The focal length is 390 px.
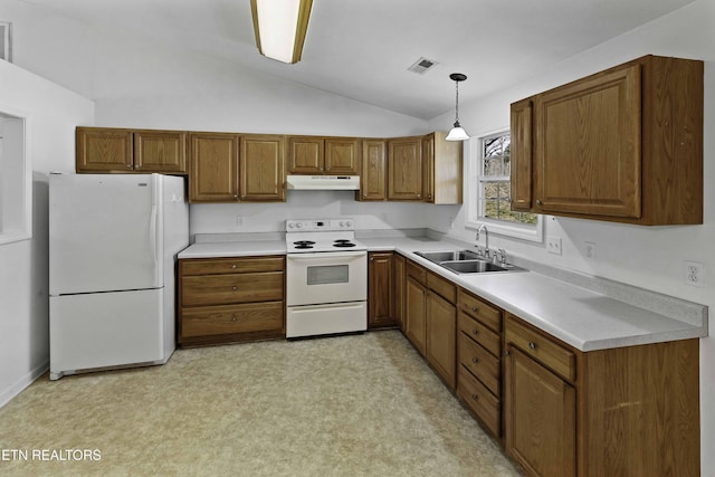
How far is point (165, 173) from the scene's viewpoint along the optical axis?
12.6ft

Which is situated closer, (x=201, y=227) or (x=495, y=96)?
(x=495, y=96)

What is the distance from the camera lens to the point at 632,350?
1.61 m

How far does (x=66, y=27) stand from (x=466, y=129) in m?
3.97

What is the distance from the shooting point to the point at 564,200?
6.58ft

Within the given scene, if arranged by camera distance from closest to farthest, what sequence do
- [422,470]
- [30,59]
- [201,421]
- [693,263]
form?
[693,263] < [422,470] < [201,421] < [30,59]

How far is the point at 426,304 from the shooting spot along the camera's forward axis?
127 inches

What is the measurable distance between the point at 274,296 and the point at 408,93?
7.76 feet

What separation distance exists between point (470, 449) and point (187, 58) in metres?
4.33

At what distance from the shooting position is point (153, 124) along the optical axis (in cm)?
405

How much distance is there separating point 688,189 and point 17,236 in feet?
13.4

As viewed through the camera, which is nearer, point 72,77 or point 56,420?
point 56,420

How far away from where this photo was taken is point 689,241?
1753 mm

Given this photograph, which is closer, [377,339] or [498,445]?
[498,445]

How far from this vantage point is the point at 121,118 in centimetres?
398

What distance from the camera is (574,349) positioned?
1592 millimetres

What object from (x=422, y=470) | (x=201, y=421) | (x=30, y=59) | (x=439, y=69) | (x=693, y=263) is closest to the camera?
(x=693, y=263)

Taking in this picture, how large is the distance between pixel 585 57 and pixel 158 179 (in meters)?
3.16

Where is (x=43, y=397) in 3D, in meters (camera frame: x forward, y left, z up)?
(2.84, 2.26, -1.14)

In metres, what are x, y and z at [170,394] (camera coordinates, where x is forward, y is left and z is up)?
(2.88, 1.37, -1.14)

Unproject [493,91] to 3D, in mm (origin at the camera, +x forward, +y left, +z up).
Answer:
(3260, -1124, 1221)

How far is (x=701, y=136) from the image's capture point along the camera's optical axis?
1668 millimetres

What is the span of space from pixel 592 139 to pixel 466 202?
6.70ft
